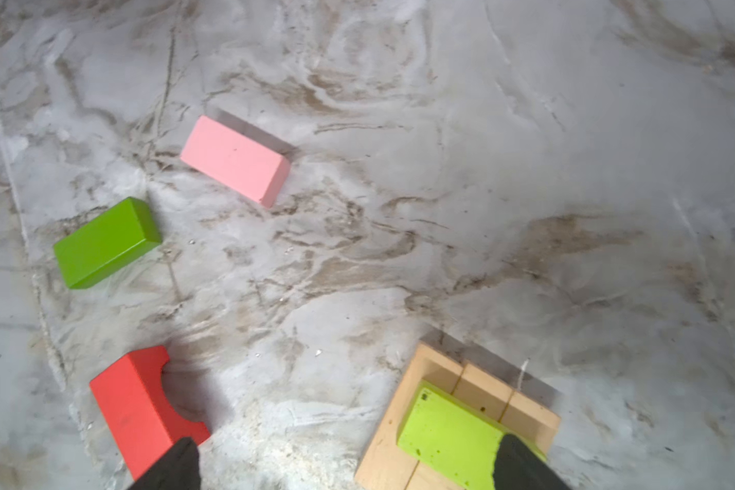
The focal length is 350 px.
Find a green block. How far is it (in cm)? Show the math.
Position in the image: (120, 235)
Edge pixels: (61, 271), (151, 215)
Span in the image = √((151 − 61)² + (271 − 215)²) = 106 px
Real span ≈ 6.4 cm
Depth = focal length × real span ÷ span in the image = 350 × 6.4 ÷ 106 = 21.1 cm
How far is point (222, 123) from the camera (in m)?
0.22
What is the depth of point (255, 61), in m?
0.22
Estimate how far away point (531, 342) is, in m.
0.18
